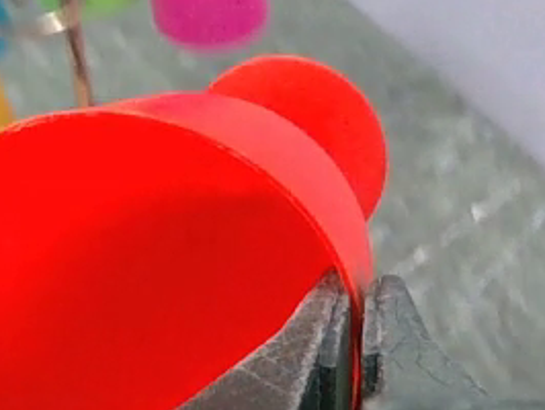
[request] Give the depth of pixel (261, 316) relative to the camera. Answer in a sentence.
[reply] The range from the camera to pixel (261, 316) is 7 in.
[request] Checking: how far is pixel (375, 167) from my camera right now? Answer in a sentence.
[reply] Along the camera's viewing axis, pixel (375, 167) is 11 in out.
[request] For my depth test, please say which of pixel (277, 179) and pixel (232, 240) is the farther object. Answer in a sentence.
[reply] In this photo, of pixel (277, 179) and pixel (232, 240), the more distant one is pixel (232, 240).
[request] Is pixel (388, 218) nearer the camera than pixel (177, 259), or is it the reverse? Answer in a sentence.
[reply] Of pixel (388, 218) and pixel (177, 259), the lower depth value goes to pixel (177, 259).
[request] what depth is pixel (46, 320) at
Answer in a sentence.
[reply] The scene depth at pixel (46, 320) is 7 in.
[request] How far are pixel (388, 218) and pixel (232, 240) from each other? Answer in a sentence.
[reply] Pixel (232, 240) lies at a distance from pixel (388, 218) of about 21 in.
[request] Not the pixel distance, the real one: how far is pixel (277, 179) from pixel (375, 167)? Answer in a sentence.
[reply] The distance of pixel (277, 179) from pixel (375, 167) is about 6 in.
